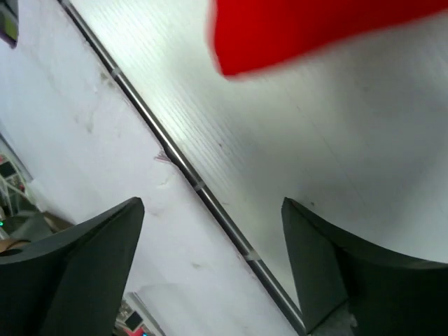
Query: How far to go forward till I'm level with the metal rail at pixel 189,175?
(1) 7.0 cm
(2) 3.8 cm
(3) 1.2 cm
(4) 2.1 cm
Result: 2
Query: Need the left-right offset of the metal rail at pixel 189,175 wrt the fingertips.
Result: 1.8 cm left.
